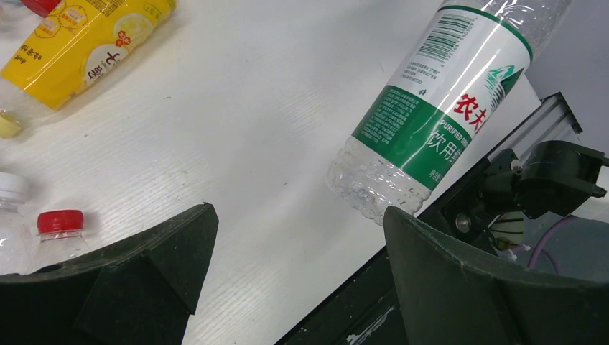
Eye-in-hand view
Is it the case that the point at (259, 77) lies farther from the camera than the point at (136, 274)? yes
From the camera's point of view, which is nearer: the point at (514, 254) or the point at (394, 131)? The point at (394, 131), I think.
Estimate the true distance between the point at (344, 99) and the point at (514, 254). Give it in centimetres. Somewhere around 37.8 centimetres.
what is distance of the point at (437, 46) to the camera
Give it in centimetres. 16.9 centimetres.
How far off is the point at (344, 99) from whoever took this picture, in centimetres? 44.1 centimetres.
